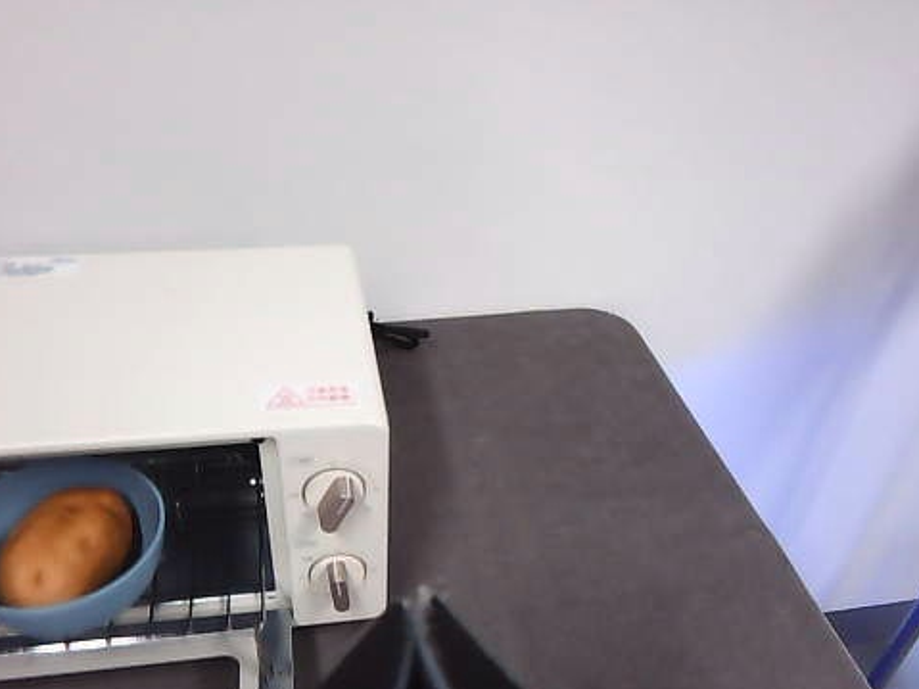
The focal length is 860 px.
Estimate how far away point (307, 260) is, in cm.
61.0
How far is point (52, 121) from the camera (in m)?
0.727
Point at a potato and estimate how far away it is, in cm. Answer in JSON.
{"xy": [68, 547], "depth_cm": 49.6}
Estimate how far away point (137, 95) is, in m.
0.725
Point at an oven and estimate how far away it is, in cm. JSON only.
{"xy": [217, 371], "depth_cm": 50.7}
